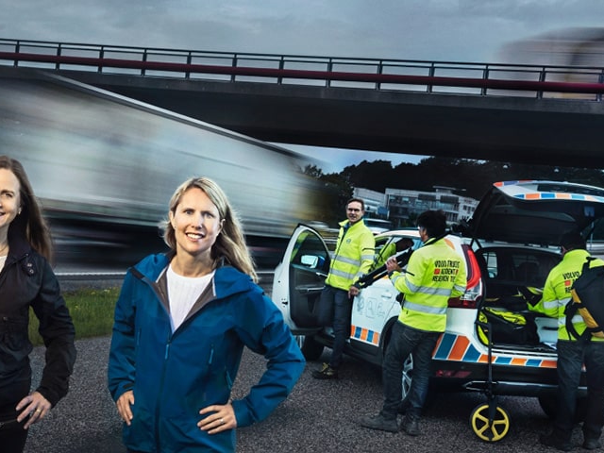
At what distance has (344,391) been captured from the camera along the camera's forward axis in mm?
6857

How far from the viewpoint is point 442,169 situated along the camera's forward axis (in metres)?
20.0

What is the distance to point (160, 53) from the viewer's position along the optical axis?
19.1 metres

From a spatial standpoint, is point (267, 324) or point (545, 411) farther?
point (545, 411)

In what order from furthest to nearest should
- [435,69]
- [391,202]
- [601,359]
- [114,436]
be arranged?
[435,69], [391,202], [601,359], [114,436]

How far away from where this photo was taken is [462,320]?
575cm

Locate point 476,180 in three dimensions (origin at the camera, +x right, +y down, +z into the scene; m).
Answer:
(4.82, -1.27, 20.18)

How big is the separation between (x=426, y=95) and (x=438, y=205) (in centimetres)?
614

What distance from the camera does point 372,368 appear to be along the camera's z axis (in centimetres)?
794

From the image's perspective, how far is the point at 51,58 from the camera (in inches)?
711

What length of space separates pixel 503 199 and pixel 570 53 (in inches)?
448

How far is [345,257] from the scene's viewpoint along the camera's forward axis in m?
7.13

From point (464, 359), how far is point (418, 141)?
52.2ft

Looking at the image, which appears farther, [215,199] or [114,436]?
[114,436]

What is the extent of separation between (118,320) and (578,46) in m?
15.0

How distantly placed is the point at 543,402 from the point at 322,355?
9.28 ft

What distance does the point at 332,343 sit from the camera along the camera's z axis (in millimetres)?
7264

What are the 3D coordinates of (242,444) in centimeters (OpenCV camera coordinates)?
(-41, 150, 486)

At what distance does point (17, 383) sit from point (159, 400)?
2.16ft

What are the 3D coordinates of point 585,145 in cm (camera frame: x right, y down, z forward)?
(737, -211, 1914)

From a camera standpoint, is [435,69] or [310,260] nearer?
[310,260]

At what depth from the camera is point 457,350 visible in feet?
18.7

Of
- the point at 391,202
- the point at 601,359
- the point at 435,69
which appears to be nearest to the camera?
the point at 601,359
